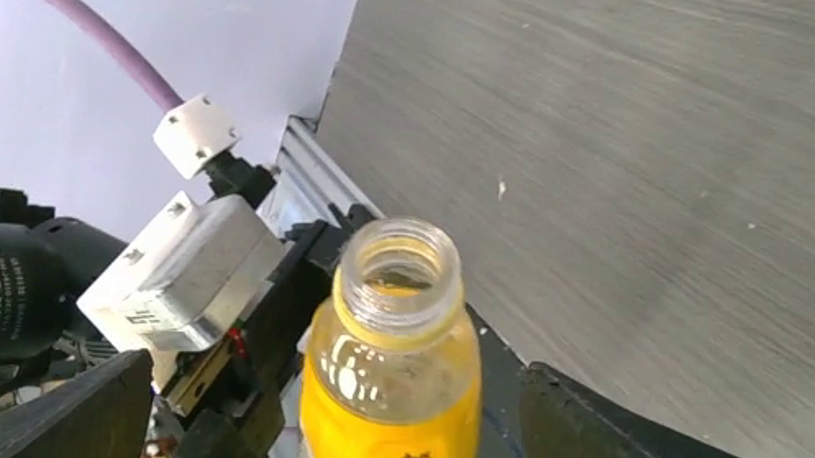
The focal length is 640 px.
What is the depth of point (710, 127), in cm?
37.5
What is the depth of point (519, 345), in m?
0.503
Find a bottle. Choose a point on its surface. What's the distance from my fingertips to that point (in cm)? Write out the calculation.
Where the fingertips would meet: at (331, 366), depth: about 14.9 cm
Bottle: at (391, 391), depth: about 16.5 cm
Ahead = object depth - fingertip depth = 16.5 - 14.9 = 1.6 cm
Right of the fingertips: about 1.5 cm
Down from the fingertips: about 0.9 cm
Total distance = sqrt(ahead^2 + right^2 + down^2) = sqrt(1.6^2 + 1.5^2 + 0.9^2) = 2.4 cm
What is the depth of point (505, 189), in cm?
51.6
